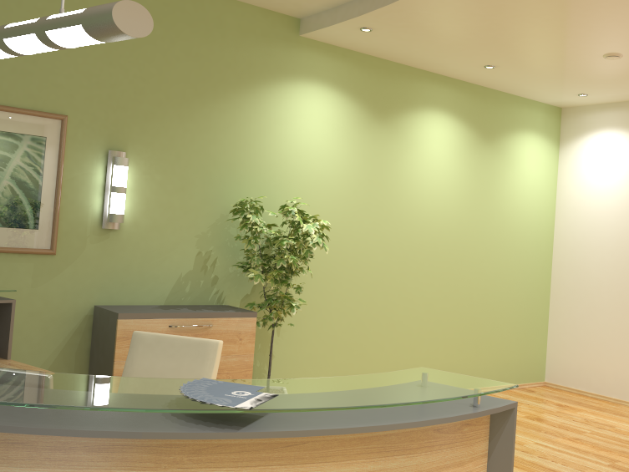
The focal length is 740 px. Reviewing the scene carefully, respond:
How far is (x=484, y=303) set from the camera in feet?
26.7

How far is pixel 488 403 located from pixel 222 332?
11.0 feet

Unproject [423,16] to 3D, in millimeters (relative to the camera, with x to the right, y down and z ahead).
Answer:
(845, -1697, 5635)

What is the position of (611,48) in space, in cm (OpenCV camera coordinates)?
(250, -158, 610)

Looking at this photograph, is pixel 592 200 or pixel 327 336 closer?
pixel 327 336

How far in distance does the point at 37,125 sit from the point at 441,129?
13.2 feet

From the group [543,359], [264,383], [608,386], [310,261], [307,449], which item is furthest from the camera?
[543,359]

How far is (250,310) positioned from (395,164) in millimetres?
2175

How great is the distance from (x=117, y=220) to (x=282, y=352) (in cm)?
196

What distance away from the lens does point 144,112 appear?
18.7ft

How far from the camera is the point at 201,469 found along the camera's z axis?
2049 mm

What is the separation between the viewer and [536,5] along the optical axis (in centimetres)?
516

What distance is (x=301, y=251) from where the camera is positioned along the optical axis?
603 centimetres

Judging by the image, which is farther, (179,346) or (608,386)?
(608,386)

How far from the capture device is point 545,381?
28.9 feet

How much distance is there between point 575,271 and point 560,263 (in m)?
0.23

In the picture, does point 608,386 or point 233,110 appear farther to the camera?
point 608,386

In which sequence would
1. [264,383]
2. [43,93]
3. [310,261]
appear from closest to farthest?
[264,383] < [43,93] < [310,261]

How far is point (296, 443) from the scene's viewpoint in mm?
2131

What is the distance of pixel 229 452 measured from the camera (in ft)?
6.79

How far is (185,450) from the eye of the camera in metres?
2.04

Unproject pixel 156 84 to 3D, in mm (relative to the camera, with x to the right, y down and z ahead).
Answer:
(-1218, -1169, 5741)

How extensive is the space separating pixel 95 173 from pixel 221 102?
121 cm
